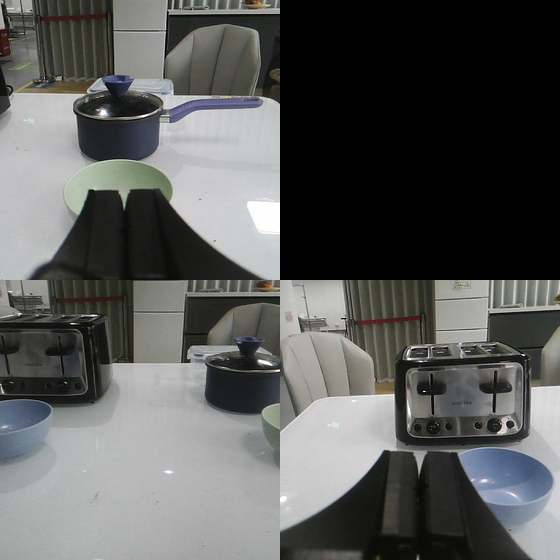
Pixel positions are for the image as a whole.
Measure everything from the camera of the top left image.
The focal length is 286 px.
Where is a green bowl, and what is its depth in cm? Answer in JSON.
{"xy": [117, 181], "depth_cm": 42.7}
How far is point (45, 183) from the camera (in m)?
0.468
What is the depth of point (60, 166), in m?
0.518
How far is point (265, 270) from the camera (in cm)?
31.5
